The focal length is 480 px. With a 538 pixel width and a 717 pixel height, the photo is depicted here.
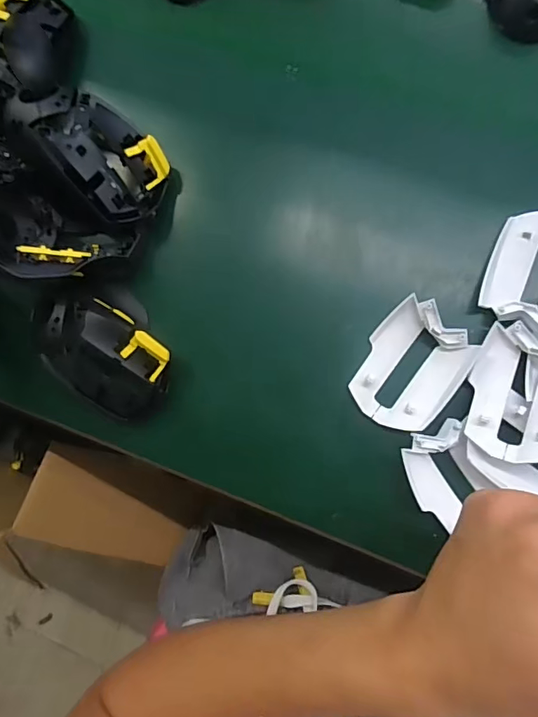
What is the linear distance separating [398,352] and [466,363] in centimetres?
4.2

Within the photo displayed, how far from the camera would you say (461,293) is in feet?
1.04

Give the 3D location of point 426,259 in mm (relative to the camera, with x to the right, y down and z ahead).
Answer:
(106, -66, 324)

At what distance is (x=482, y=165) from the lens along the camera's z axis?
1.114 feet

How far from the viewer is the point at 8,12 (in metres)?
0.35

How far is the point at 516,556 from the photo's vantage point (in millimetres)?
171

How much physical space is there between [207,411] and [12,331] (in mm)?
163

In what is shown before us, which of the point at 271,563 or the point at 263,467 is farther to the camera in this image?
the point at 271,563

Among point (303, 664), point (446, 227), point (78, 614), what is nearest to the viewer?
point (303, 664)

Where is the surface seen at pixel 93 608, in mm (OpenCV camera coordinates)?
(-379, 541, 1021)

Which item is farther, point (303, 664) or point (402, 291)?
point (402, 291)

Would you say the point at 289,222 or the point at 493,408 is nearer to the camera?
the point at 493,408

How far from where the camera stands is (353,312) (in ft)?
1.07

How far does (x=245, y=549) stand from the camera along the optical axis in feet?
1.32

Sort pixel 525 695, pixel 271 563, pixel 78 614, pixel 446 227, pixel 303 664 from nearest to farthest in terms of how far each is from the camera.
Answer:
pixel 525 695, pixel 303 664, pixel 446 227, pixel 271 563, pixel 78 614

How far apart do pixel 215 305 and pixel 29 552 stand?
0.87 metres

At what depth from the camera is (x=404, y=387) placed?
315mm

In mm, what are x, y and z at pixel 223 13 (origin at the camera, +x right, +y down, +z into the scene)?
(-35, -265, 367)

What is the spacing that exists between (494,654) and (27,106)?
0.38 m

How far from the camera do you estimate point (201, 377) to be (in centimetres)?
33.7

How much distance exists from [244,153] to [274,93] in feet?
0.17

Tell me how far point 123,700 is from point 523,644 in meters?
0.23

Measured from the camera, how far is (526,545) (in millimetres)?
170
